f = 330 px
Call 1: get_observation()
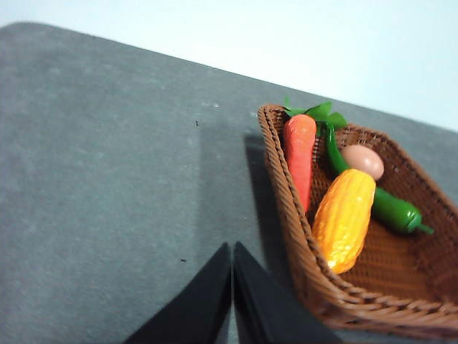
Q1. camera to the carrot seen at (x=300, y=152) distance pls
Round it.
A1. 37 cm.

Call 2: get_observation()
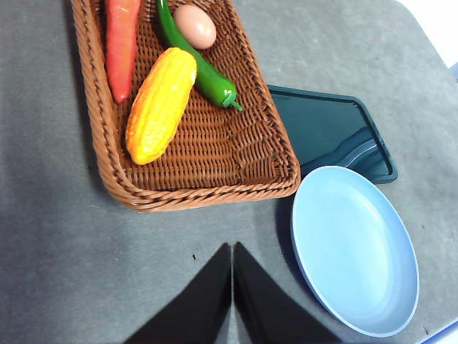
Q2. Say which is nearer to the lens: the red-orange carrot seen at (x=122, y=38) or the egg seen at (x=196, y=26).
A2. The red-orange carrot.

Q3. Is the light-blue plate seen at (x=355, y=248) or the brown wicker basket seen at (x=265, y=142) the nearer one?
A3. The brown wicker basket.

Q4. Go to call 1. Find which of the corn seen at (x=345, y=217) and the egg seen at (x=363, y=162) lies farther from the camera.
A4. The egg.

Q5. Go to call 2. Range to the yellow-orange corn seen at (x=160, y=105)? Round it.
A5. 31 cm.

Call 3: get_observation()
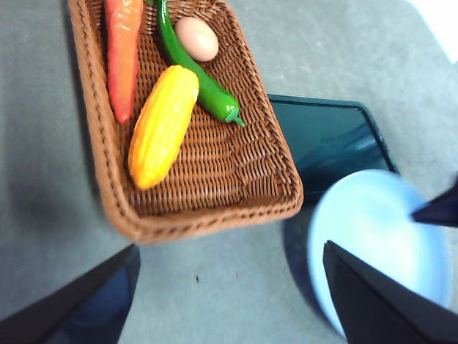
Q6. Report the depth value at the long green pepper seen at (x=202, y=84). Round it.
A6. 38 cm.

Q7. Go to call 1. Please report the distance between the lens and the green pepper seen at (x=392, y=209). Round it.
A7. 35 cm.

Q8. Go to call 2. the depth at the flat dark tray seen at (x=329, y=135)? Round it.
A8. 51 cm.

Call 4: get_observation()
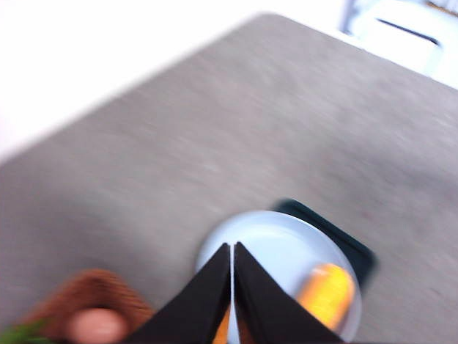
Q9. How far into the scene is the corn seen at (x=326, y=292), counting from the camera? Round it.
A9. 41 cm.

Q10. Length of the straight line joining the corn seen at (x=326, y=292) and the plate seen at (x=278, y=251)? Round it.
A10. 10 cm.

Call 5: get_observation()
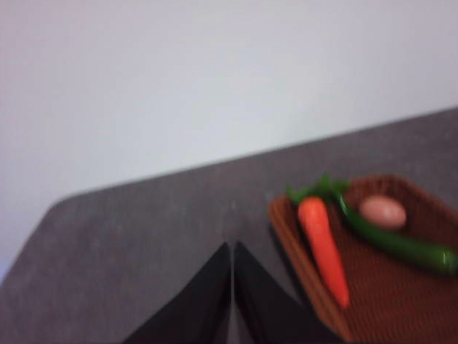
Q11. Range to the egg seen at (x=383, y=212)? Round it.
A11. 43 cm.

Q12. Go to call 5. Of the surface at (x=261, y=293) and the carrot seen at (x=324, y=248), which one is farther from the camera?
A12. The carrot seen at (x=324, y=248).

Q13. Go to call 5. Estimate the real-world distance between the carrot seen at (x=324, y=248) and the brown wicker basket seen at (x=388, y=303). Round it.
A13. 8 cm.

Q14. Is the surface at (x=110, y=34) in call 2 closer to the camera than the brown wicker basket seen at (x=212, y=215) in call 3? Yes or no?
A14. No.

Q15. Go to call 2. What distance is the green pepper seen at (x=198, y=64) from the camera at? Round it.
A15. 38 cm.

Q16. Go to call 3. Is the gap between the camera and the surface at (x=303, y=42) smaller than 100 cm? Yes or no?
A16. Yes.

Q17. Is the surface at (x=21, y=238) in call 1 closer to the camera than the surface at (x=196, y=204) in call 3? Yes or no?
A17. Yes.

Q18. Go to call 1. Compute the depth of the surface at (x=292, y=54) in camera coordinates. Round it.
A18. 72 cm.

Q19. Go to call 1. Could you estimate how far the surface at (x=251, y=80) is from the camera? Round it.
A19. 72 cm.

